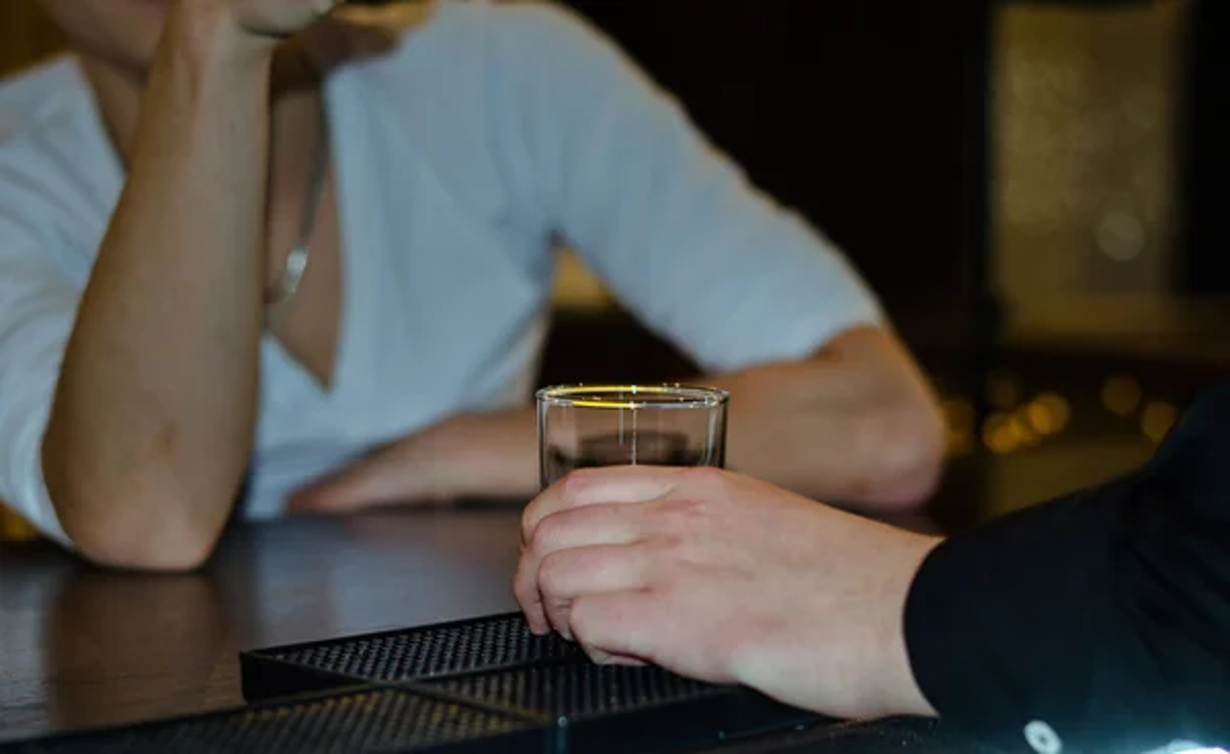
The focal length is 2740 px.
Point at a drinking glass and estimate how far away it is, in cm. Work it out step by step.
Pixel: (630, 427)
Edge pixels: (540, 431), (724, 423)
Span in the image = √((724 − 540)² + (431 − 423)²) = 184 px
True span ≈ 7.7 cm
Distance from the camera = focal length × true span ÷ span in the image = 2740 × 7.7 ÷ 184 = 114.7 cm
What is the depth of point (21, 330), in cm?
147.5
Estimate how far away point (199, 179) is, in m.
1.399
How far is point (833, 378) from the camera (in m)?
1.596
